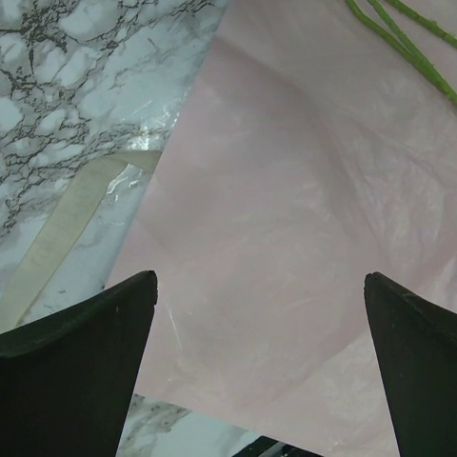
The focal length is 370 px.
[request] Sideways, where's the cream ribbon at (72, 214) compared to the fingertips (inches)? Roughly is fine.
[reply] Left by 6 in.
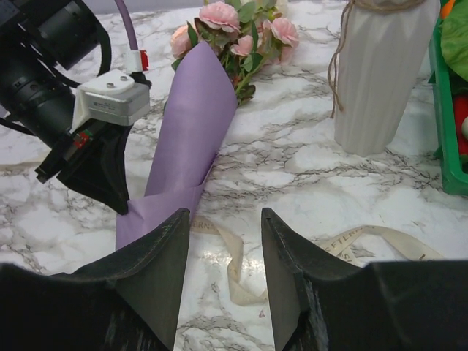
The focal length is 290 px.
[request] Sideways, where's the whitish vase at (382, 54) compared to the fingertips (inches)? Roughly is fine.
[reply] Right by 5 in.
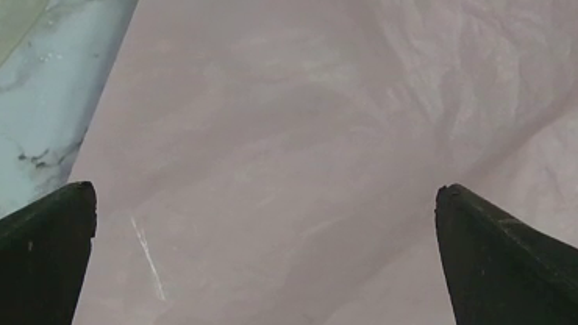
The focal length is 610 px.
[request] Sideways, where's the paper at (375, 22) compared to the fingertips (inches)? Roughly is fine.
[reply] Right by 2 in.
